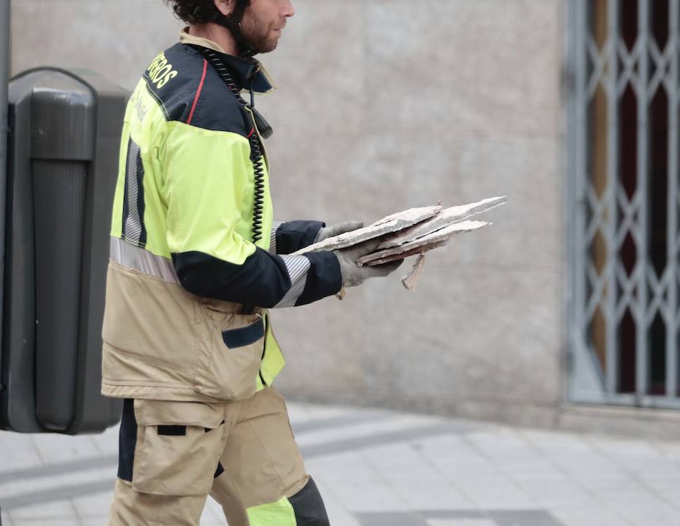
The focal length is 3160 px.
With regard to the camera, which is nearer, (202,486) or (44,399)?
(202,486)

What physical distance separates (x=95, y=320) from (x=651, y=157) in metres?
7.02

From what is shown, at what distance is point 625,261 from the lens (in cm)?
1546

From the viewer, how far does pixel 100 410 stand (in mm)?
8746

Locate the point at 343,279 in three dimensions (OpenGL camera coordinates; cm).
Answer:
(1, -4, -702)

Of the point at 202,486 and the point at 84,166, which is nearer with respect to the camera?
the point at 202,486

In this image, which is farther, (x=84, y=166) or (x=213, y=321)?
(x=84, y=166)

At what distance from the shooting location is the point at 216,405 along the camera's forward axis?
22.7 ft

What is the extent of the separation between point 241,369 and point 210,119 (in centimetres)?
60

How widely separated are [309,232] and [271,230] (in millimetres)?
204

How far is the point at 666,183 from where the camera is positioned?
15370mm

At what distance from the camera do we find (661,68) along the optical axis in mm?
15089

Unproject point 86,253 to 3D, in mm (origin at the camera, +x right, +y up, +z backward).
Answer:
(-701, 26, -8740)

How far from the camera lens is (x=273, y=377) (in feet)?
23.7

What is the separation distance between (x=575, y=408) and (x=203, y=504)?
342 inches

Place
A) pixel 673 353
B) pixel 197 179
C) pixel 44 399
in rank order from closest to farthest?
pixel 197 179
pixel 44 399
pixel 673 353

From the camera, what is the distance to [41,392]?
8713 millimetres

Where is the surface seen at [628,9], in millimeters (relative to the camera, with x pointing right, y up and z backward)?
(1401, 1232, -15343)

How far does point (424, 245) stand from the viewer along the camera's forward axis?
7.13 meters

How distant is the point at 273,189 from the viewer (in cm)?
1632

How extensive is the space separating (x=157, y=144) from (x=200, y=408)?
1.95 feet

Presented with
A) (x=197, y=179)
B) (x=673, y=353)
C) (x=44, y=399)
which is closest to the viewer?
(x=197, y=179)

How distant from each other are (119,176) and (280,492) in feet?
2.69
